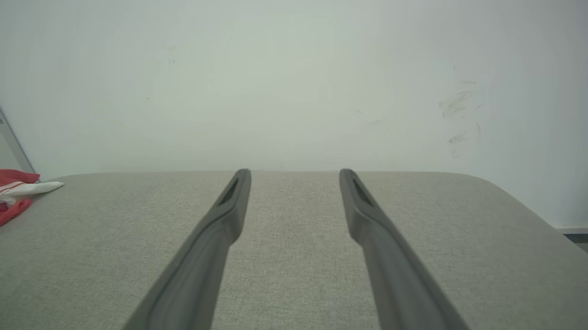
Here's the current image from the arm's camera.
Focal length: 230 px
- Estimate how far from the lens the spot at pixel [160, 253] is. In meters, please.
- Around 0.286 meters.
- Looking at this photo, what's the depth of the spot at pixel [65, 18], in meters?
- Maybe 0.577 meters.
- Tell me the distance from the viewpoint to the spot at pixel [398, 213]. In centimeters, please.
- Roughly 33.9 centimeters.
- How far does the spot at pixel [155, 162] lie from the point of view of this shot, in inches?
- The camera is 28.6 inches from the spot at pixel [155, 162].
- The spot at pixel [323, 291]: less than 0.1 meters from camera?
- no
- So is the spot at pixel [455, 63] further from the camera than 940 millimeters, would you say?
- no
